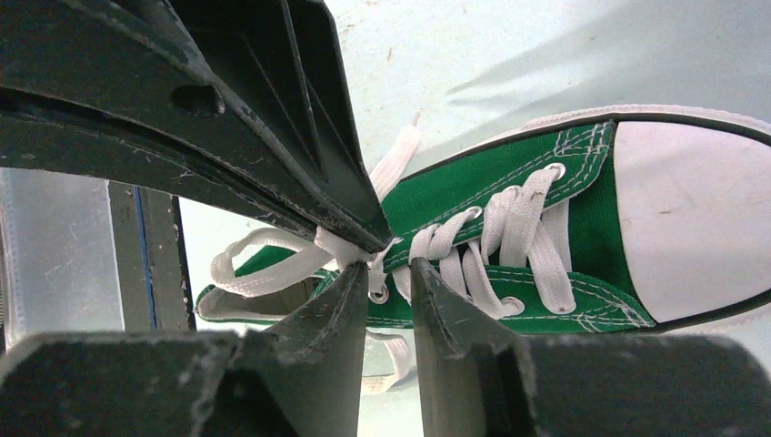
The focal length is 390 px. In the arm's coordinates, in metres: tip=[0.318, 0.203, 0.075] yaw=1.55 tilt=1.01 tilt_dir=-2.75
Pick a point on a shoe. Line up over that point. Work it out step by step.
Shoe: at (590, 225)
Spot straight below the gripper: (397, 264)
Gap right in the image ≈ 0.067 m
Gap up in the image ≈ 0.015 m
Image right, in the arm's axes = (cos(yaw), sin(yaw)) = (cos(1.55), sin(1.55)) = (0.021, 1.000)
Image up, in the arm's axes = (-sin(yaw), cos(yaw)) = (-1.000, 0.021)
Move = gap right × image right + gap up × image up = 0.067 × (0.021, 1.000) + 0.015 × (-1.000, 0.021) = (-0.014, 0.067) m
Goal = tip + move = (0.318, 0.203) + (-0.014, 0.067) = (0.304, 0.270) m
Distance to move = √((-0.014)² + 0.067²) = 0.068 m
Lined up to begin with (within 0.02 m)? 0.068 ≥ 0.02, so no
